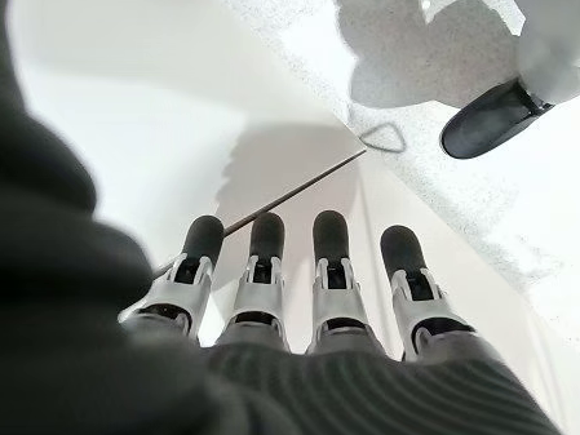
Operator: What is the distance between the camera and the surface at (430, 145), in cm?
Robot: 53.2
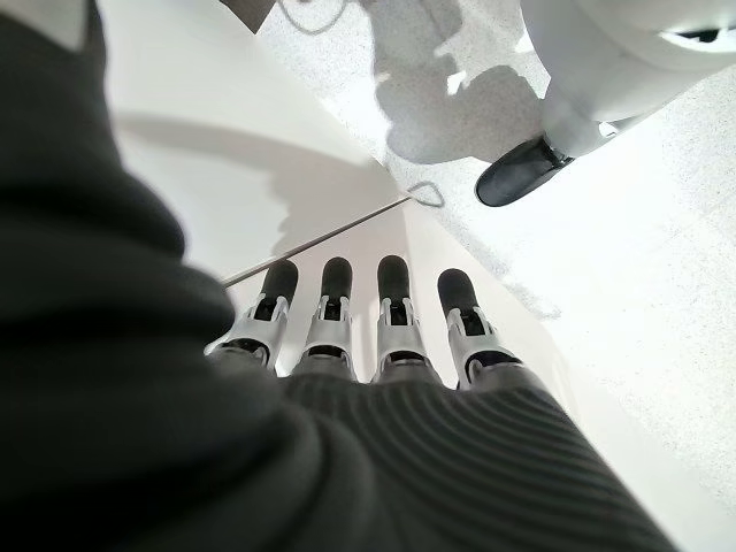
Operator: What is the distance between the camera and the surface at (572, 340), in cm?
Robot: 51.8
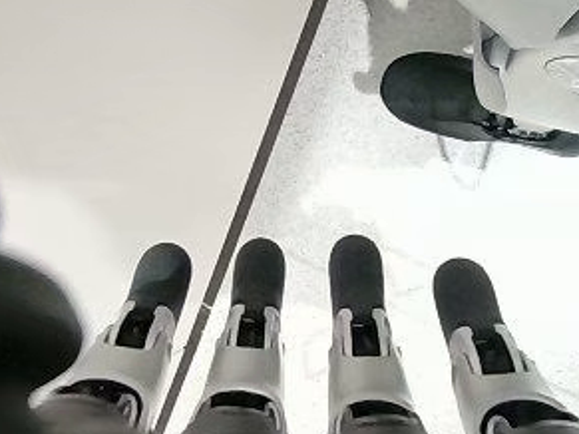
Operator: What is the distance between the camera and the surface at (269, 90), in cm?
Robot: 47.7
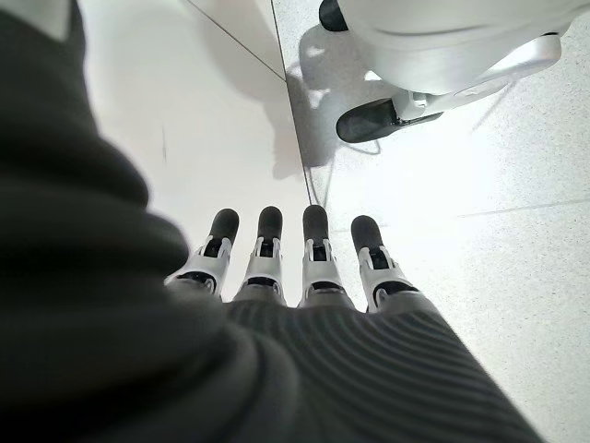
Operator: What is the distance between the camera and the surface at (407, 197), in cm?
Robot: 49.6
